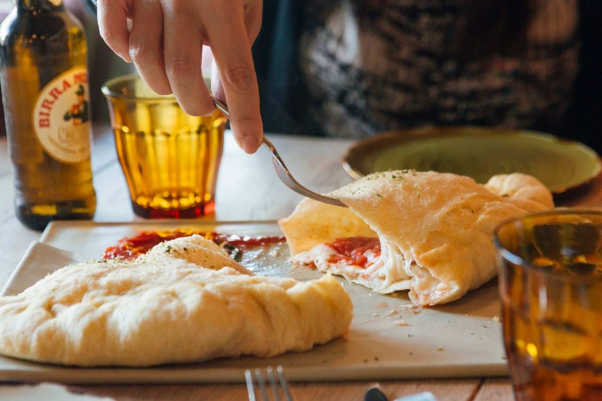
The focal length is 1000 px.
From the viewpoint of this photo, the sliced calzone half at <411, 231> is 55 centimetres away.
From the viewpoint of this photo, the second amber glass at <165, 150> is 66 centimetres away.
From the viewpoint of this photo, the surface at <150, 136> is 65 centimetres away.
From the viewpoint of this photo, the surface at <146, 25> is 53 centimetres away.
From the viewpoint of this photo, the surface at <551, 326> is 41 centimetres away.
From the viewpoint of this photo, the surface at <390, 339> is 50 centimetres away.
